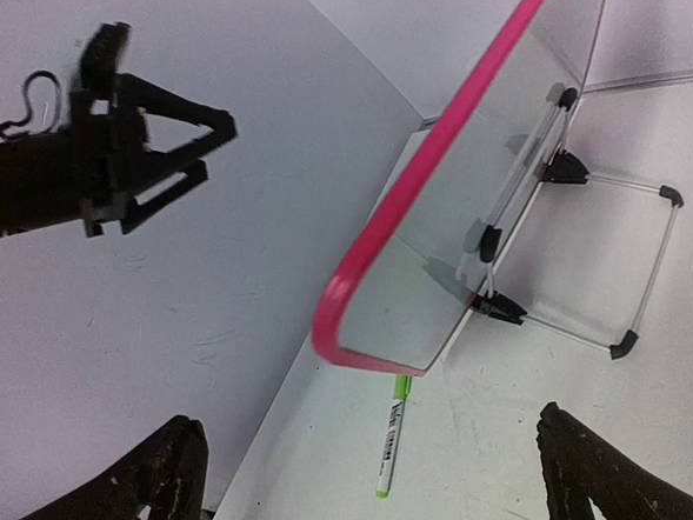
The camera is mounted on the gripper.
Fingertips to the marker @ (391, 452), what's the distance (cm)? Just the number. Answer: 29.3
